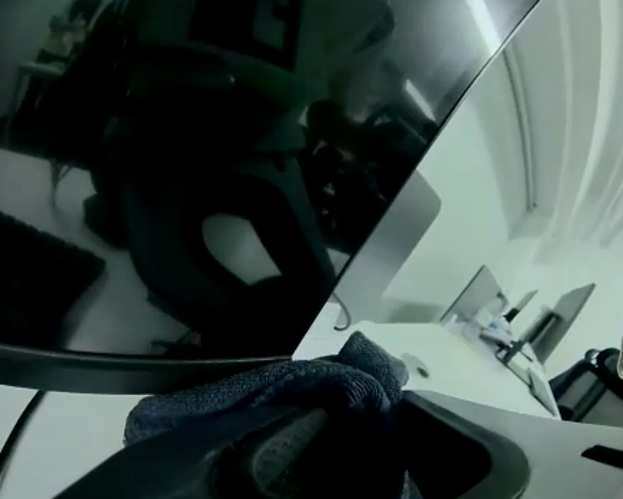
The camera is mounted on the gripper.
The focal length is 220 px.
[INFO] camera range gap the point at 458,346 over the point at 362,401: 466 millimetres
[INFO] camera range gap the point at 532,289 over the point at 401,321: 526 millimetres
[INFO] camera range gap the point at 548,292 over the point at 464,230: 543 millimetres
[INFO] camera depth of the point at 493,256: 1330 millimetres
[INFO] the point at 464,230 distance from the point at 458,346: 630 millimetres
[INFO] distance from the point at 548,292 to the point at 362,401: 2864 millimetres
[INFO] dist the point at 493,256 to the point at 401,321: 1030 millimetres
